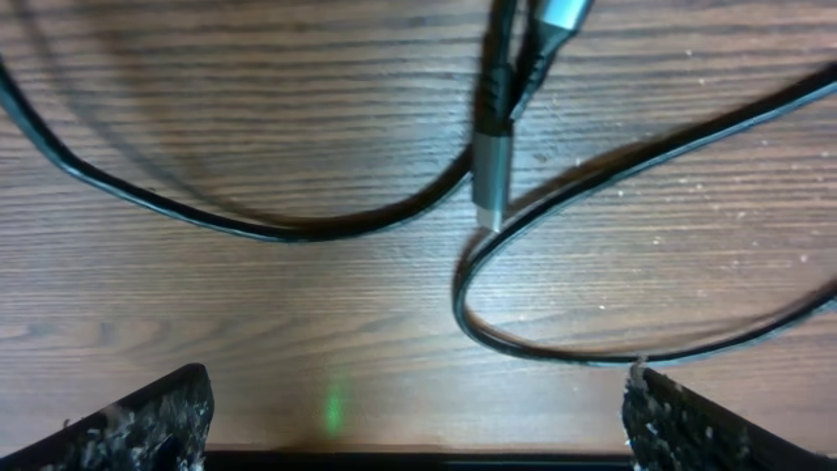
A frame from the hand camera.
- how much do we translate the arm in the plane at right angles to the fingers to target the silvery plug near column 489, row 177
Tell me briefly.
- Shift 1.9 centimeters to the right and 3.8 centimeters up.
- Work out how far the silvery plug near column 489, row 177 is from the camera's viewpoint. Tell me briefly.
- I'd say 10.9 centimeters.
